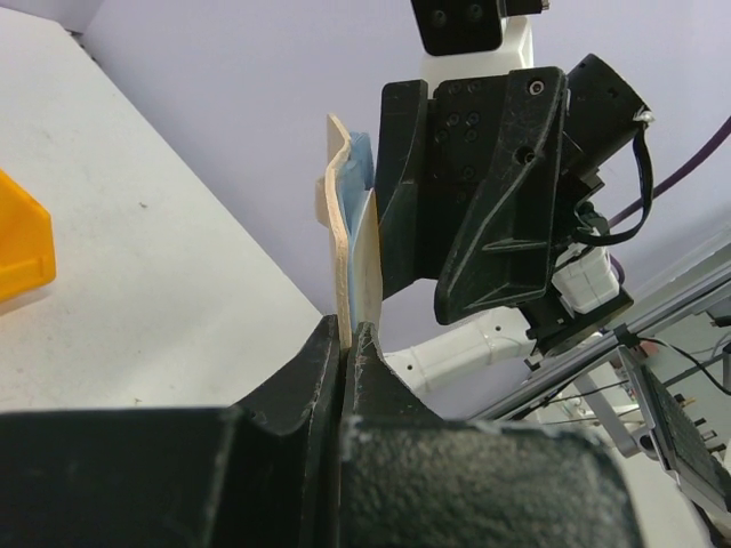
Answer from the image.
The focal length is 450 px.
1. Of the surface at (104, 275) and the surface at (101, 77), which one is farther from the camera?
The more distant is the surface at (101, 77).
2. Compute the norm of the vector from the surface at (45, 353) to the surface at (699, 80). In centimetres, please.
That's roughly 93.9 cm.
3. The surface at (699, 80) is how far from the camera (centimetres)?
Close to 68.7 cm.
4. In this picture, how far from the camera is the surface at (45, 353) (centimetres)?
41.0 cm, roughly.
